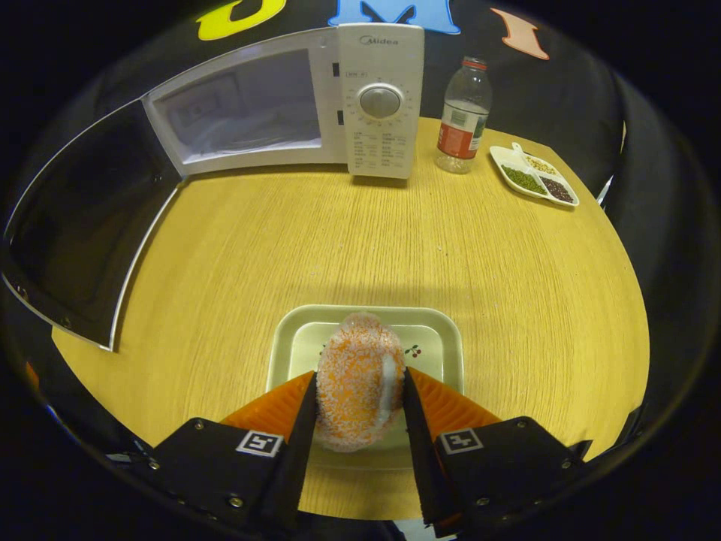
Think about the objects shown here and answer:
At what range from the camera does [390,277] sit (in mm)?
228

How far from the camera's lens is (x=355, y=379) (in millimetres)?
115

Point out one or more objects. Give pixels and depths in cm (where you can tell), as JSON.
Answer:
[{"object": "wood-grain table", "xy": [402, 248], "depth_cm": 24.6}, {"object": "food", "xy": [357, 379], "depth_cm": 11.5}, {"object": "clear plastic bottle", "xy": [463, 113]}, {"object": "boxy microwave oven", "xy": [297, 109], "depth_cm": 25.4}]

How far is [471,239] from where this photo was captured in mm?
249

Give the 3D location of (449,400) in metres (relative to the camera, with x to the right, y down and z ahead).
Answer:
(0.045, 0.073, 0.097)

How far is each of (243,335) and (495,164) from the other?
1.523 ft

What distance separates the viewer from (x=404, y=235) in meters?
0.255

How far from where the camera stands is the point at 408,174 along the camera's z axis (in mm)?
277

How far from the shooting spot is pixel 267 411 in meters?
0.088

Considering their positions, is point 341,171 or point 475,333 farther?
point 341,171

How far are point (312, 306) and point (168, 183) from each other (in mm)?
396

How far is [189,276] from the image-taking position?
242 millimetres

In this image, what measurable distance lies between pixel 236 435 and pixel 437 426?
0.261 ft

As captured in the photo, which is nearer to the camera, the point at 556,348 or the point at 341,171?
the point at 556,348

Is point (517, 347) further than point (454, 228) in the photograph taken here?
No

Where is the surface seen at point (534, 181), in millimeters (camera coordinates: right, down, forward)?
(283, -167, 288)

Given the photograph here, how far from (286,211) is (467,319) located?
249 millimetres

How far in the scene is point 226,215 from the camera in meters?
0.292
